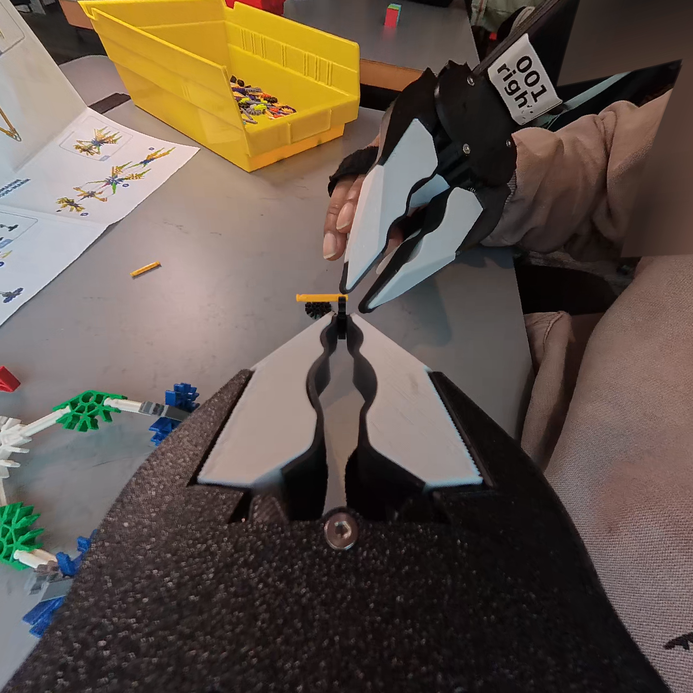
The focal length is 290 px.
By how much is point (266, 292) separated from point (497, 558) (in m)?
0.248

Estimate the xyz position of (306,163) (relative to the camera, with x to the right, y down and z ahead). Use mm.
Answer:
(-55, -250, 397)

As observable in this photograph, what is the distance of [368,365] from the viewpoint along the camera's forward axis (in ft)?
0.328

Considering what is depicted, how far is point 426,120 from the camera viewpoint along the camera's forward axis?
161 mm

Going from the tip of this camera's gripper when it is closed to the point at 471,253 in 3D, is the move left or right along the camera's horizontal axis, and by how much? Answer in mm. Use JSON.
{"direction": "right", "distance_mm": 138}

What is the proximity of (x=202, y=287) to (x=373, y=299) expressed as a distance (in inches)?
7.03

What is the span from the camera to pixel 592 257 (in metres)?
0.334

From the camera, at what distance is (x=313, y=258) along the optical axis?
0.292 meters

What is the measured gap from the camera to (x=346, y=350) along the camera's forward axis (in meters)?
0.234

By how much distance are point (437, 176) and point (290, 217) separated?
19.0 cm

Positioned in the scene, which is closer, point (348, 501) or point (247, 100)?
point (348, 501)

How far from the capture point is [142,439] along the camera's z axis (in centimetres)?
18.2

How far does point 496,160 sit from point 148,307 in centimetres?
27.6

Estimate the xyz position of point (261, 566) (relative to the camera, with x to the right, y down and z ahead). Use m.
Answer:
(-0.014, 0.036, 0.047)

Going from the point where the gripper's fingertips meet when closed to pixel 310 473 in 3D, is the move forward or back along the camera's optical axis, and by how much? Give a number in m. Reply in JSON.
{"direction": "back", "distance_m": 0.081}

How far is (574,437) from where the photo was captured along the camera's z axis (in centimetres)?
16.3

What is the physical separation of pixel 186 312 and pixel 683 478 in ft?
1.016

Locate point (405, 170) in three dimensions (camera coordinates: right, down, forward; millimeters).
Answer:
(31, -92, 153)

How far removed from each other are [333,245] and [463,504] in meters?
0.171

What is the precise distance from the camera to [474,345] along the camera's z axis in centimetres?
25.0

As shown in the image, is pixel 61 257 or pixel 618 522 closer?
pixel 618 522

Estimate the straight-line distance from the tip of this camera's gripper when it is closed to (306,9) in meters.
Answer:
0.938

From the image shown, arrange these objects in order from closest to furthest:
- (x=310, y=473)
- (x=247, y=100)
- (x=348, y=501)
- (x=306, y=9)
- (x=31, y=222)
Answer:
(x=310, y=473) → (x=348, y=501) → (x=31, y=222) → (x=247, y=100) → (x=306, y=9)

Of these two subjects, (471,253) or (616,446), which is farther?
(471,253)

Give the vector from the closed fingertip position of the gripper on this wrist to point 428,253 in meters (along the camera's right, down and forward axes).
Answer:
(0.045, -0.037, 0.007)

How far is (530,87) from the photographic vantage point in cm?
16.2

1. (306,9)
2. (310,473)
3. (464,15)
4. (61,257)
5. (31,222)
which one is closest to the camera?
(310,473)
